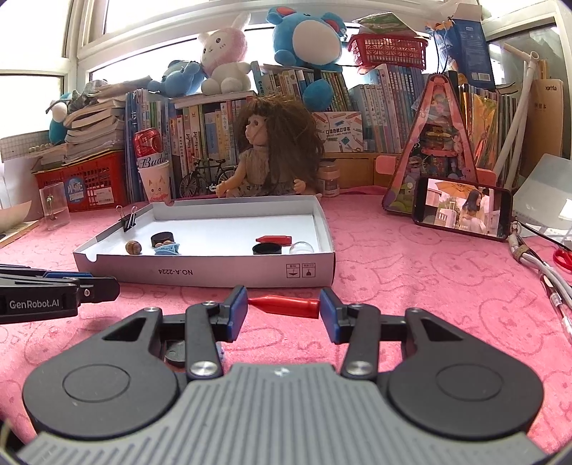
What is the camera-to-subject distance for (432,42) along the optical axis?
0.557 m

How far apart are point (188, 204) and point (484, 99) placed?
739mm

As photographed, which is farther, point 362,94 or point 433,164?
point 362,94

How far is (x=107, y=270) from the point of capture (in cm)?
24.7

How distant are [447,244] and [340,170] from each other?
0.332 metres

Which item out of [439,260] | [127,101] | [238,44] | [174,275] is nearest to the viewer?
[174,275]

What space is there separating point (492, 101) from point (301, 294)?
69.1 centimetres

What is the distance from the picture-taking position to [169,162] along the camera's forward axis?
62.5 cm

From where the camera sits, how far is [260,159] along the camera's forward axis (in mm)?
527

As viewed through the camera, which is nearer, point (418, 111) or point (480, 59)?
point (418, 111)

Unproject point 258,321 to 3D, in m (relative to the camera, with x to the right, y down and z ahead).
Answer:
(-0.020, 0.074, 0.203)

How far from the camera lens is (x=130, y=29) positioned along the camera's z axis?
61.9 cm

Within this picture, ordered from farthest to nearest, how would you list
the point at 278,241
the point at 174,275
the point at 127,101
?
the point at 127,101 → the point at 278,241 → the point at 174,275

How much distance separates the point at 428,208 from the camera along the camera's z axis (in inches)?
14.65

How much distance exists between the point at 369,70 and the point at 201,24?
541 mm

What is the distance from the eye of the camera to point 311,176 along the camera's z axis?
50.6 centimetres

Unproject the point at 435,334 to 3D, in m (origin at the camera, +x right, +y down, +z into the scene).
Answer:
(0.050, 0.036, 0.073)

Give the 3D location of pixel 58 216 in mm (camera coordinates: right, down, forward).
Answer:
(-530, -26, 462)

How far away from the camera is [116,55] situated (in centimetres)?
67.1

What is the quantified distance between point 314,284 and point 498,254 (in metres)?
0.257

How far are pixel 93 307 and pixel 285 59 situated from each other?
638 mm

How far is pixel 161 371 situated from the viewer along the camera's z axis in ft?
0.168

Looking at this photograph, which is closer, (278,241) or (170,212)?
(278,241)
